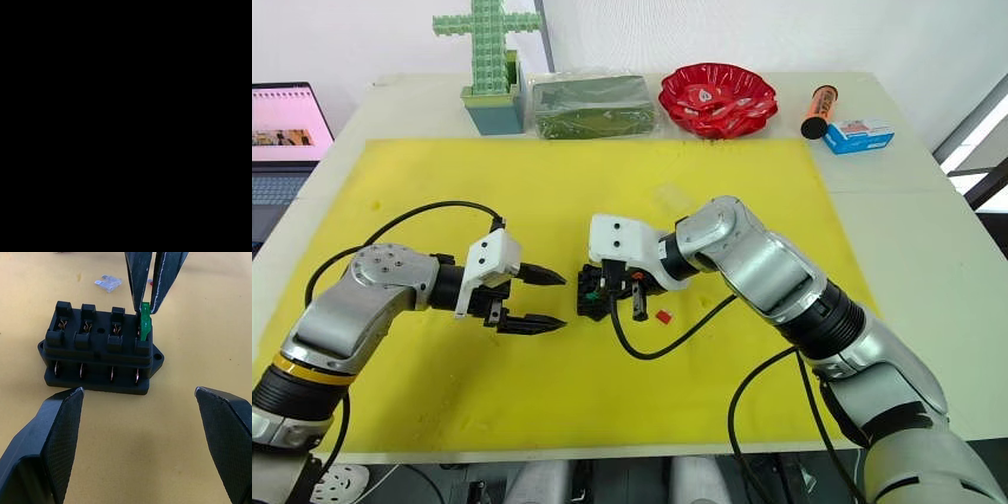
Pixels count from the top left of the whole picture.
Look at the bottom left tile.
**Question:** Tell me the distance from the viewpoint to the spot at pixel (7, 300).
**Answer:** 174 mm, roughly.

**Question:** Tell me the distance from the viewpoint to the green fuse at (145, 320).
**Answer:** 121 mm, roughly.

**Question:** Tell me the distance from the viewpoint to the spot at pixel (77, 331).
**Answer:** 128 mm, roughly.

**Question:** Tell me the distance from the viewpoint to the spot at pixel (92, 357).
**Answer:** 126 mm, roughly.

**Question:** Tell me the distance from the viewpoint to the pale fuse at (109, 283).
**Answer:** 195 mm, roughly.

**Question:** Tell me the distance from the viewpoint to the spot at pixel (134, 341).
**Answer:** 128 mm, roughly.

